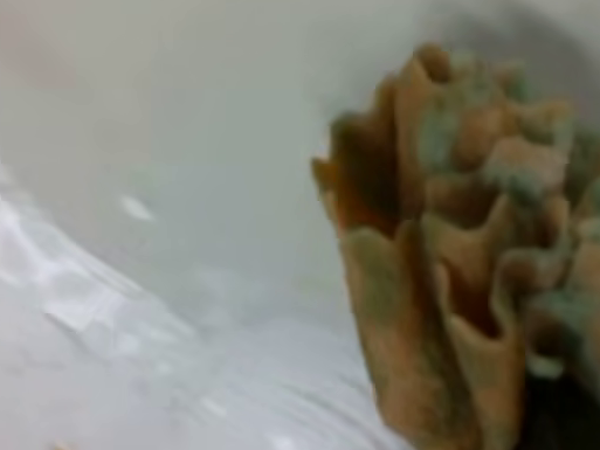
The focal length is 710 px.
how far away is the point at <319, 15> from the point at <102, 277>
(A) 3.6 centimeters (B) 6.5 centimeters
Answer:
B
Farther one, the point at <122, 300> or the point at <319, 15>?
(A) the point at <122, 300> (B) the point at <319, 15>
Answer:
A
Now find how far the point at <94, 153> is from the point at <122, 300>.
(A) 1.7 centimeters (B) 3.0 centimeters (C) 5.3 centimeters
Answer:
B
